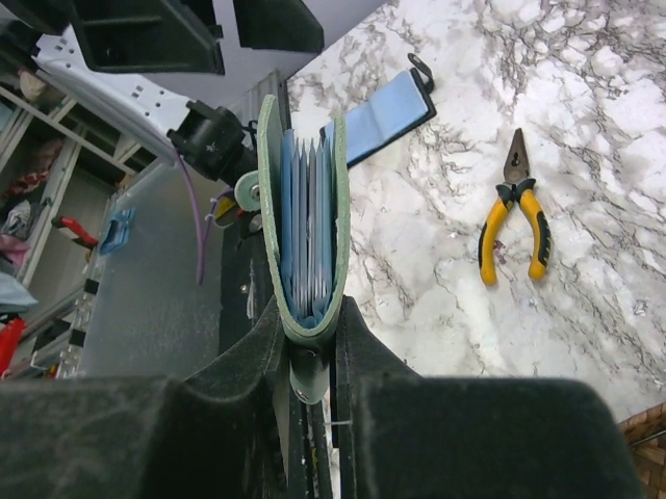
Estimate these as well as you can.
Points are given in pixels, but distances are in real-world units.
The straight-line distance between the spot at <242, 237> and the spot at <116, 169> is 99 inches.
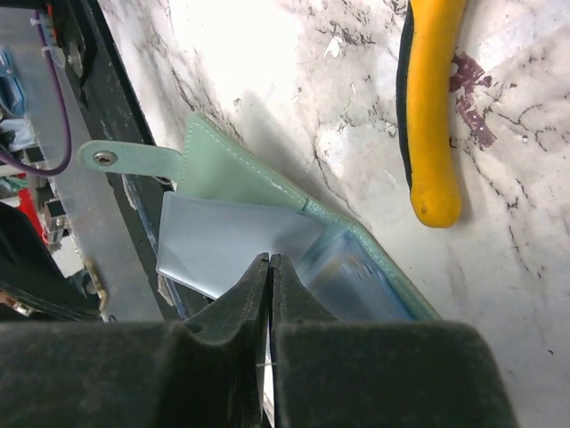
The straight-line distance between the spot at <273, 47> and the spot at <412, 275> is 4 inches.
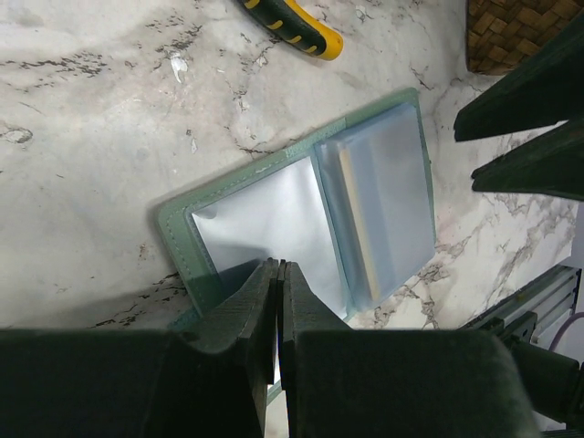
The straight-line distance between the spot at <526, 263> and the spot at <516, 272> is 1 inch.
